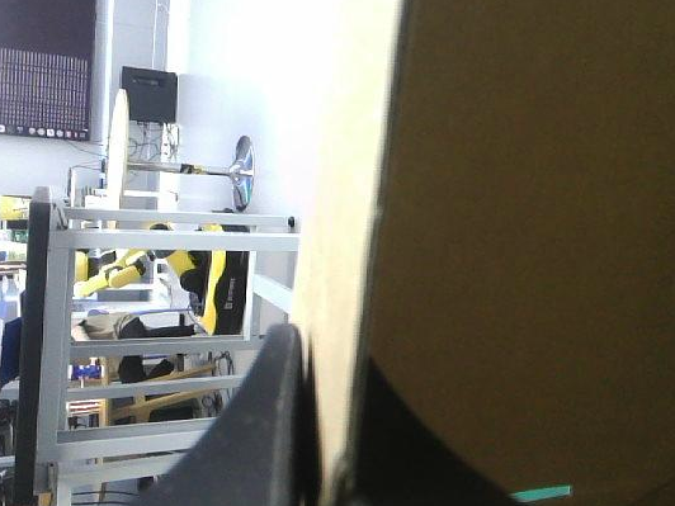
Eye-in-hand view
the spot at pixel <146, 42> z distance from camera: 18.7 ft
the spot at pixel <104, 31> depth: 18.2 ft
the spot at pixel <10, 263> camera range: 9.4 ft
more distant: the spot at pixel <259, 445> or the spot at pixel <38, 112>: the spot at pixel <38, 112>
